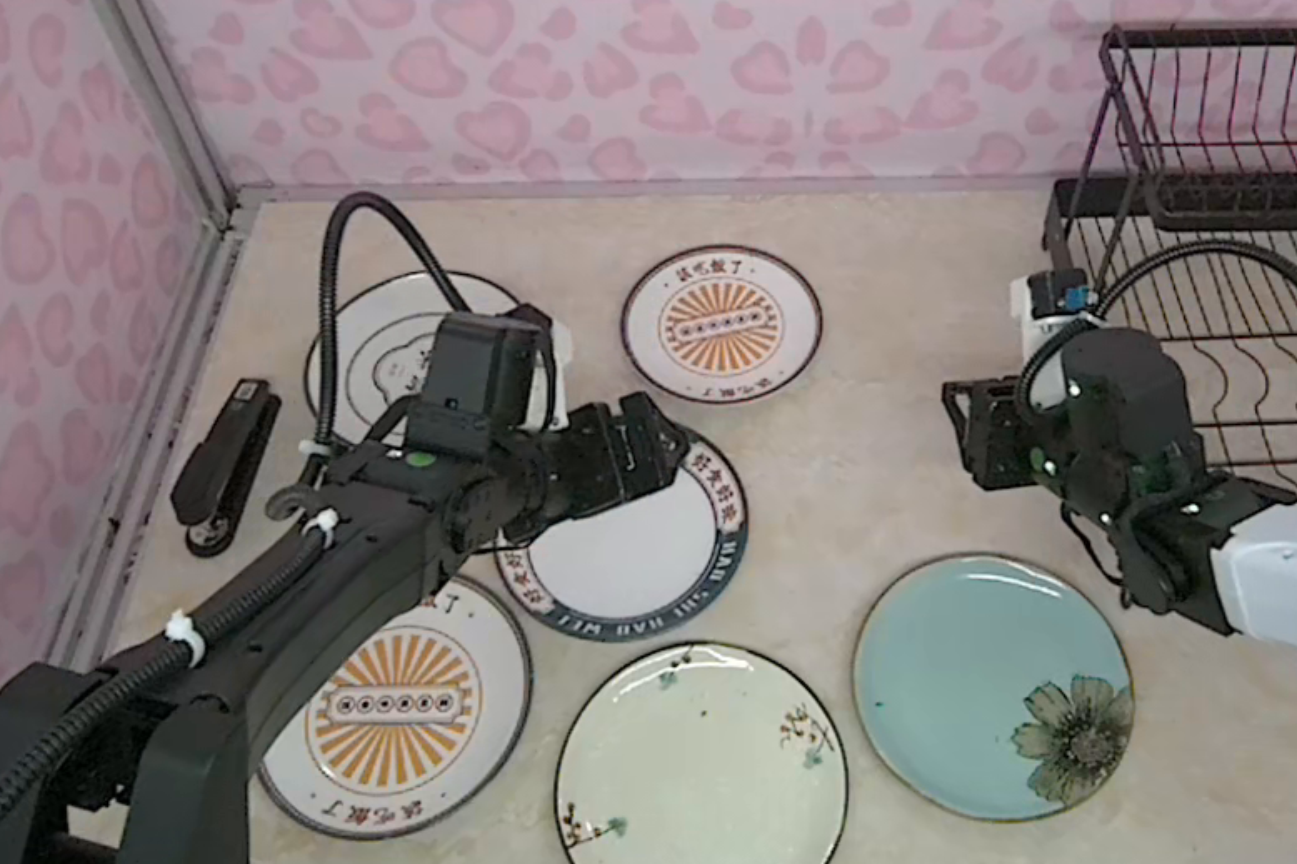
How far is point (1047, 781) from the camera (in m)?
0.853
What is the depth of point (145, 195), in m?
1.152
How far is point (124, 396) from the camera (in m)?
1.122
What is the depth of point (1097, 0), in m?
1.104
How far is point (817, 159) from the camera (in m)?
1.243
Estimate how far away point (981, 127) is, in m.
1.213
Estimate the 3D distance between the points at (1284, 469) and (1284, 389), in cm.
8.1
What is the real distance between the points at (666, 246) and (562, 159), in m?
0.158
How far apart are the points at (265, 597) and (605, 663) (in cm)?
42.3
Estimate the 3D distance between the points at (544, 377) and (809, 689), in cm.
32.5
